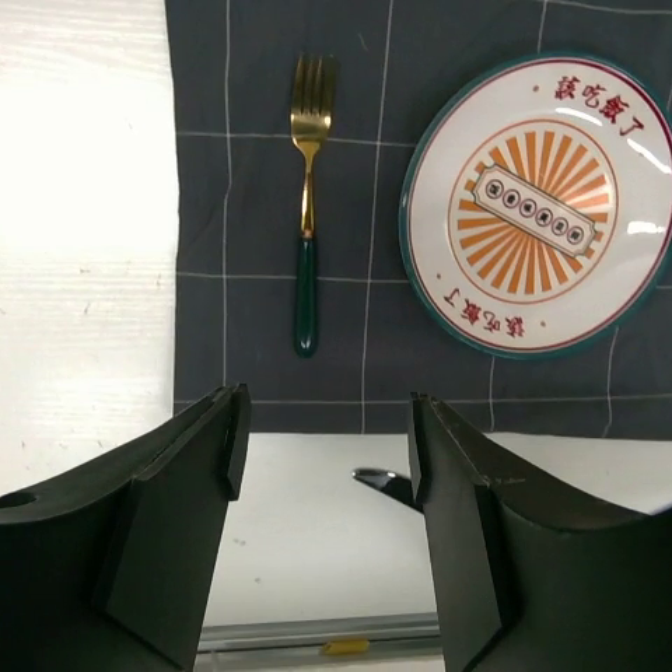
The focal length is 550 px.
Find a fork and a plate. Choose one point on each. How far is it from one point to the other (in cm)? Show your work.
Fork: pixel (305, 209), depth ≈ 35.5 cm
Plate: pixel (541, 203), depth ≈ 37.6 cm
Offset across the image ≈ 16.0 cm
Depth offset = 37.6 - 35.5 = 2.1 cm
Distance = sqrt(offset across the image^2 + depth offset^2) = sqrt(16.0^2 + 2.1^2) = 16.1 cm
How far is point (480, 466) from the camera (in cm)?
9.2
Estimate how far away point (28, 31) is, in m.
0.31
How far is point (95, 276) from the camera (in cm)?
35.5
